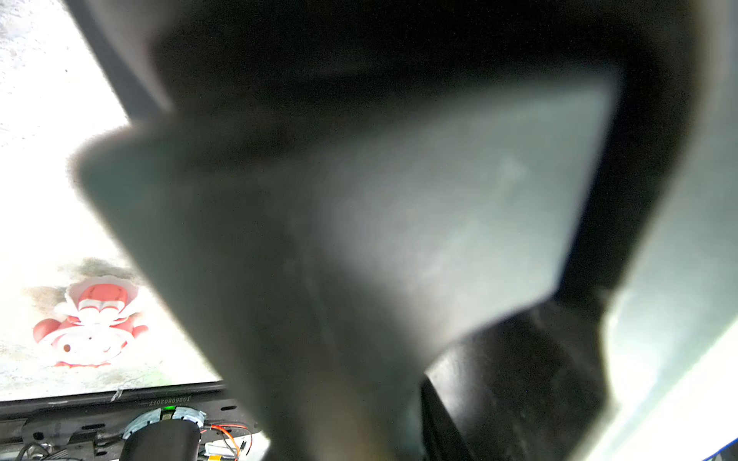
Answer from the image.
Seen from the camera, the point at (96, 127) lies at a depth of 6.0 inches.
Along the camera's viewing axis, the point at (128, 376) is 9.4 inches out.
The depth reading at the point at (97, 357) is 7.2 inches.
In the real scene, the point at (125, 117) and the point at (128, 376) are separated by 8.6 inches, point to point.
